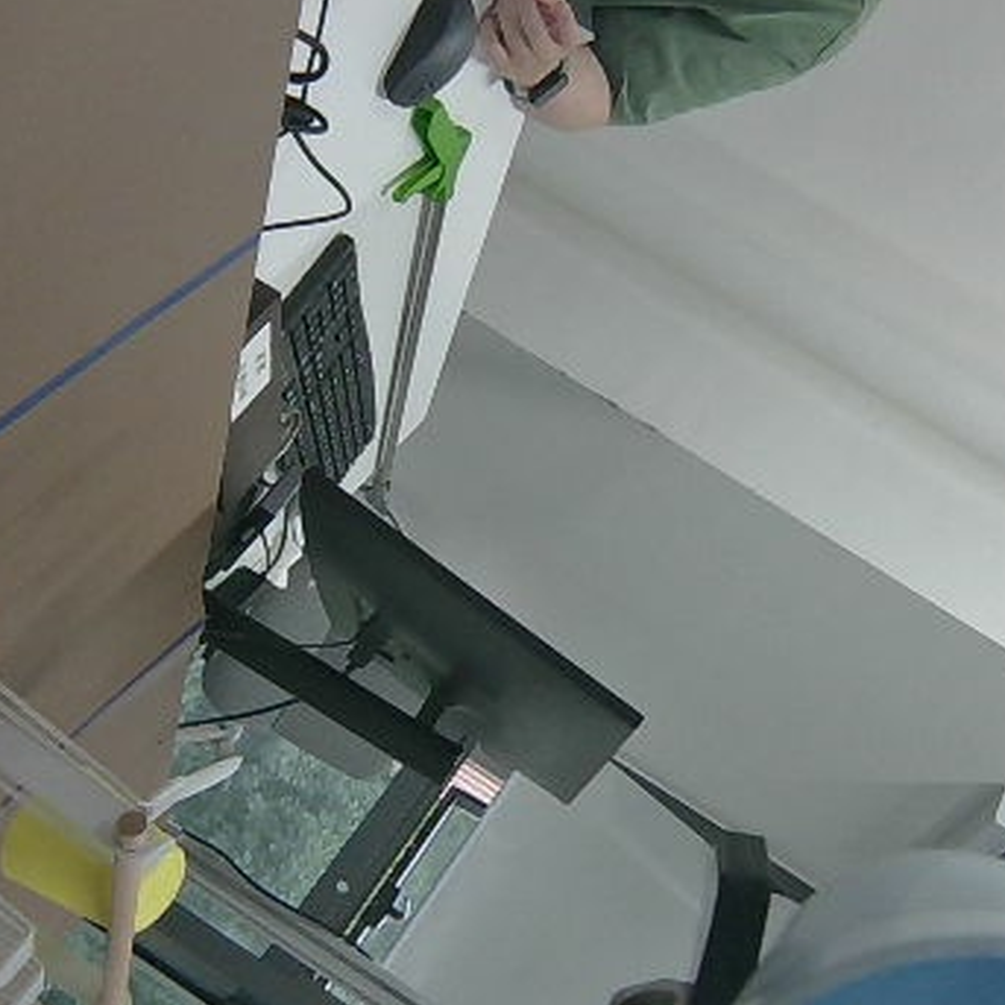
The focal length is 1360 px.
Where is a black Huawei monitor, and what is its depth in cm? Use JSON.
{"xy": [496, 687], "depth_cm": 112.9}
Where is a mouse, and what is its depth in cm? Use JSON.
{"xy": [438, 39], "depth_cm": 107.9}
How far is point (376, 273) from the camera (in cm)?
134.0
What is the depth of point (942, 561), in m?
2.42
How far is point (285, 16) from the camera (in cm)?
67.7
